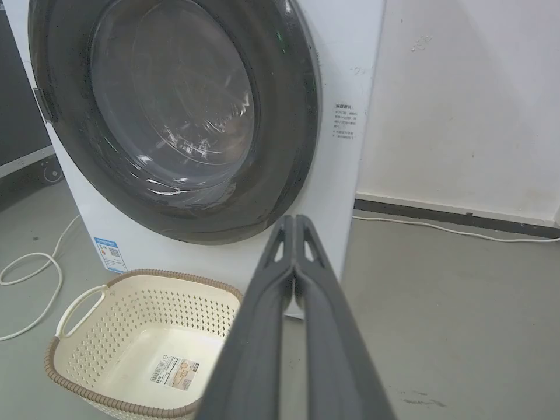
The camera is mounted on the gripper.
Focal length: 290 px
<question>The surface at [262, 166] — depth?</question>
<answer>Maybe 0.416 meters.</answer>
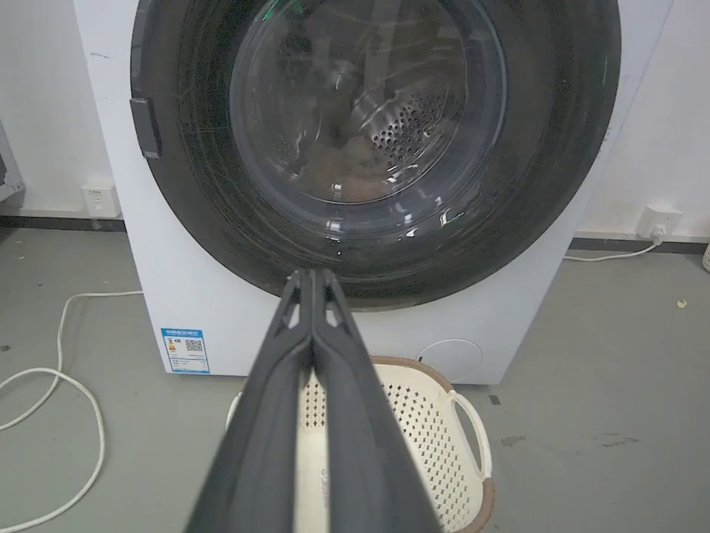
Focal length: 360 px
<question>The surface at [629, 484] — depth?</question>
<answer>Maybe 0.601 meters.</answer>
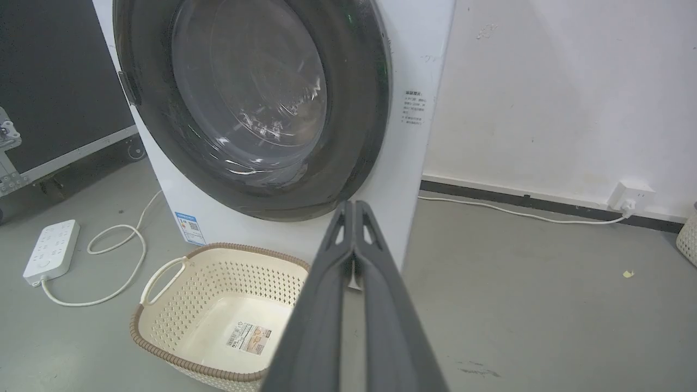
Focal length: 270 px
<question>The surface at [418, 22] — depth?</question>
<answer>Maybe 0.323 meters.</answer>
